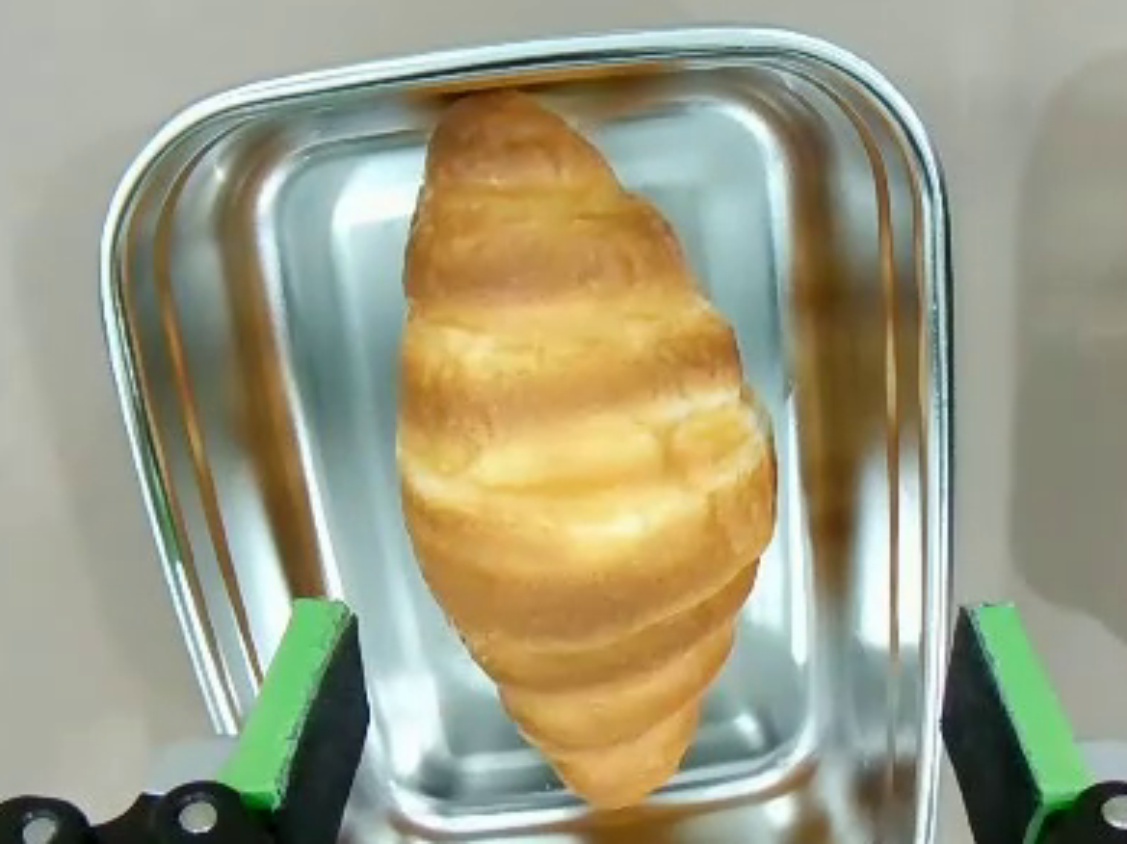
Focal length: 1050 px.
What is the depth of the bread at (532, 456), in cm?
18.3
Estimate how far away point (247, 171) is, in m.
0.177
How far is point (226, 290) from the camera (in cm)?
17.9
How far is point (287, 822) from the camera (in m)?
0.095
